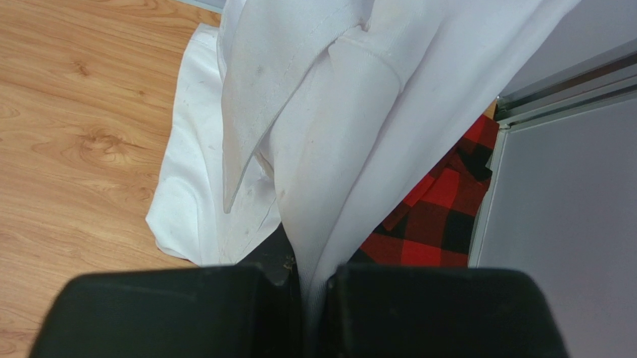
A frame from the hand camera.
Operator: From where this photo was taken, how far away is the red-and-black checked shirt at (x=439, y=216)?
Robot: The red-and-black checked shirt at (x=439, y=216) sits about 301 mm away.
Operator: How far into the scene is point (x=180, y=94), counting from the camera?
Robot: Maybe 292 mm.
Operator: Where along the depth axis is point (x=70, y=122), counting from the camera?
Robot: About 291 mm from the camera.
Operator: Please determine how far apart point (x=573, y=158) and the red-and-black checked shirt at (x=439, y=216) are.
Robot: That's roughly 124 mm.
Operator: Give the depth of point (x=167, y=252) relative to the camera.
Robot: I'd say 290 mm.
Operator: I want to know how far point (x=141, y=112) is from the camera.
Robot: I'd estimate 299 mm.
Operator: Need depth of point (x=110, y=90) from the camera.
Robot: Estimated at 297 mm.
Operator: Not the pixel distance, the real one: how far is point (x=70, y=122) from point (x=110, y=152)?
Robot: They're about 45 mm apart.
